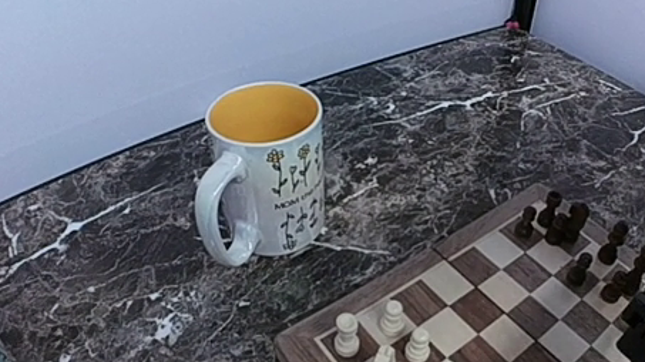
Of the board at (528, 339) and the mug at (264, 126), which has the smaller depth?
The board.
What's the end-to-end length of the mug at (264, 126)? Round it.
Around 14 cm.
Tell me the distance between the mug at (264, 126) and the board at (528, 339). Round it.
Around 26 cm.
